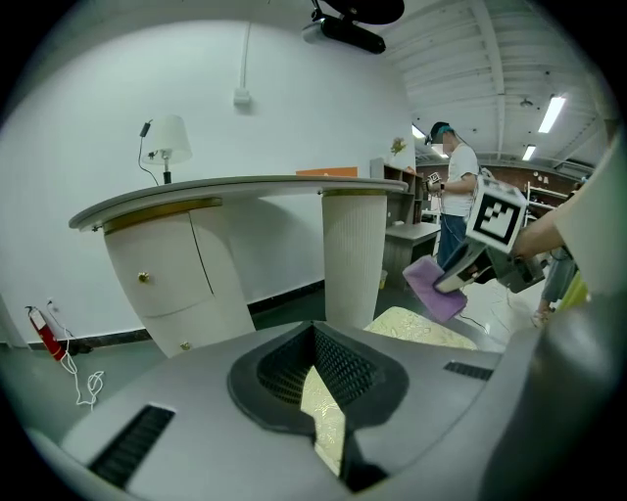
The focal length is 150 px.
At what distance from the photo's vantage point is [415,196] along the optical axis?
4.651 feet

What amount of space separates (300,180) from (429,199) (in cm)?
381.4

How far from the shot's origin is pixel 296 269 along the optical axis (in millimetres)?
1023

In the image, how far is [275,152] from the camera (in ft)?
2.475

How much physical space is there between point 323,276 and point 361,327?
51.6 centimetres

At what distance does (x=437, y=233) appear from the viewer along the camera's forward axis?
1.199 metres

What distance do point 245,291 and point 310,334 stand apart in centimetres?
90.7

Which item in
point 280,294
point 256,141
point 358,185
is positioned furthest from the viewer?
point 280,294

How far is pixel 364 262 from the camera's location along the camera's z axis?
1.943 feet

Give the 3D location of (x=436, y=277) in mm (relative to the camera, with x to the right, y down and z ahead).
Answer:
(218, 48, 211)

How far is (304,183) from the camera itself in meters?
0.351

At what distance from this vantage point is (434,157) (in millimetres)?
3261

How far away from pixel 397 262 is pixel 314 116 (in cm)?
124.9

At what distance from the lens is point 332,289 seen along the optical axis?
703mm

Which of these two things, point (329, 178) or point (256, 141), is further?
point (256, 141)

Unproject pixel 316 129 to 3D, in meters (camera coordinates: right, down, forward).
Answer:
(0.040, -0.796, 0.822)

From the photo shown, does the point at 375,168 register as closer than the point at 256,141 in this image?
No

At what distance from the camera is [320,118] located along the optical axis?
0.809m

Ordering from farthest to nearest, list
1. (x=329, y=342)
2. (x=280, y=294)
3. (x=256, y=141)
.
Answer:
(x=280, y=294), (x=256, y=141), (x=329, y=342)

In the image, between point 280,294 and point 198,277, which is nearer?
point 198,277

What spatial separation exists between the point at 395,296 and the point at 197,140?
1.599 m

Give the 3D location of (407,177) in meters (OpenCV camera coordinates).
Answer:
(0.998, -0.754, 1.296)

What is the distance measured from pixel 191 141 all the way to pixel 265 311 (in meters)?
1.116
